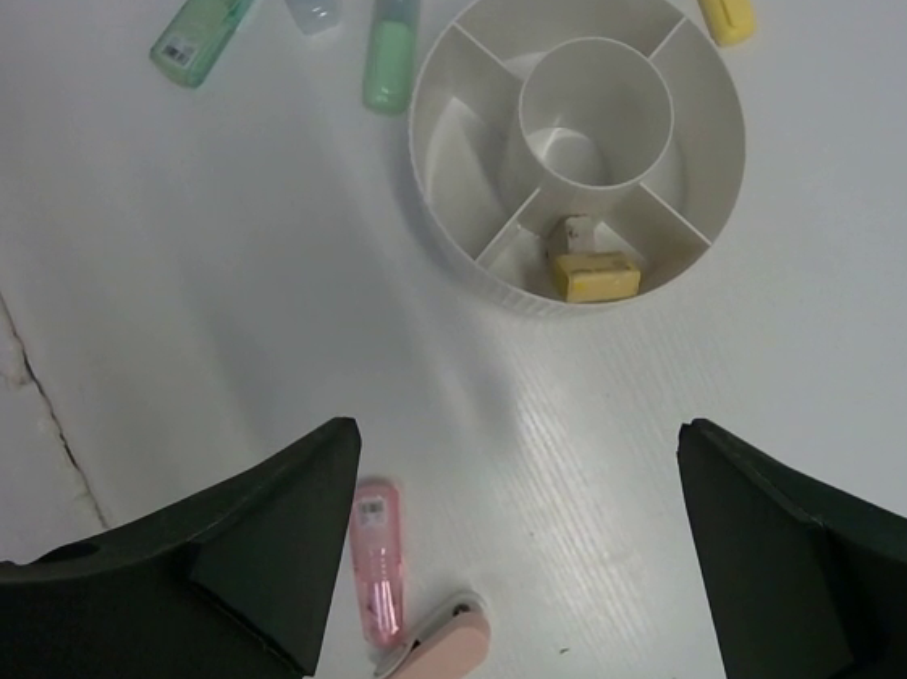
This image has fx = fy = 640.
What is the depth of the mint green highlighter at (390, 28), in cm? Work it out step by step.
True size ≈ 2.4 cm
Opposite edges: (372, 27), (416, 31)
Size in pixels = √((416 - 372)² + (31 - 27)²) = 44 px
Depth = focal length × true size / size in pixels = 640 × 2.4 / 44 = 34.9 cm
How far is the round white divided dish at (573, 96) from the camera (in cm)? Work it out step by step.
True size ≈ 16.0 cm
Opposite edges: (424, 196), (730, 82)
Size in pixels = √((730 - 424)² + (196 - 82)²) = 327 px
Depth = focal length × true size / size in pixels = 640 × 16.0 / 327 = 31.3 cm
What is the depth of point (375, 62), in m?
0.35
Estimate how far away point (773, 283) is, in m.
0.38
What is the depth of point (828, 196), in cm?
38.3
